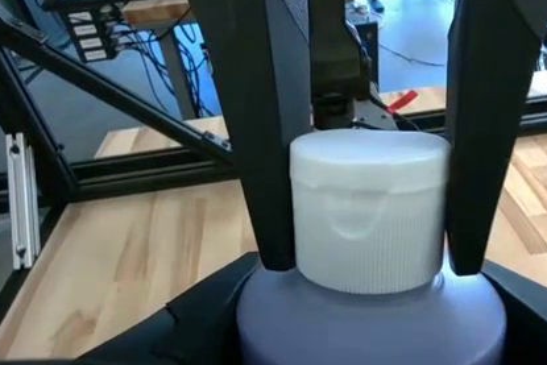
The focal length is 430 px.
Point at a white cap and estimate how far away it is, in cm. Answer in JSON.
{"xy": [367, 210], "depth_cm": 6.5}
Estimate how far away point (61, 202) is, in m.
0.548
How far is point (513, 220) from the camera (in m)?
0.454
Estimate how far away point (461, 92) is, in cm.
6.4
